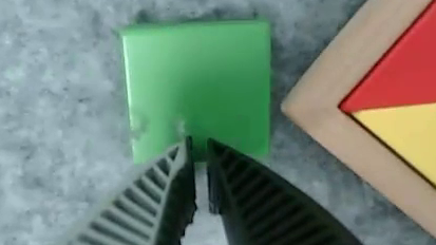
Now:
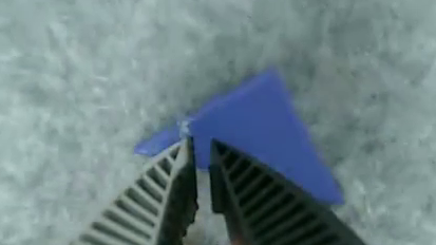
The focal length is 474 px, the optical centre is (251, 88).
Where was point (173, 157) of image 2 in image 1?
on the gripper
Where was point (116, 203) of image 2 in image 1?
on the gripper
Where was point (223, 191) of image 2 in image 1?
on the gripper
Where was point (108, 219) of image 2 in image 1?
on the gripper
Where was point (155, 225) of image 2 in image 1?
on the gripper
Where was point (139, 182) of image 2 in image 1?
on the gripper
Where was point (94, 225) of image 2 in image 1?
on the gripper
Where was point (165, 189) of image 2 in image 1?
on the gripper
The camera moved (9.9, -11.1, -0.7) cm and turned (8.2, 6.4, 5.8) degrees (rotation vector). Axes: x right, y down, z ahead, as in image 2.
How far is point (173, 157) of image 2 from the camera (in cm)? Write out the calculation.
In image 1: it moves with the camera, so can't triangulate
Depth ~ 12.0 cm
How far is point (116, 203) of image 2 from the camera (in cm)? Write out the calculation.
In image 1: it moves with the camera, so can't triangulate
Depth ~ 10.0 cm
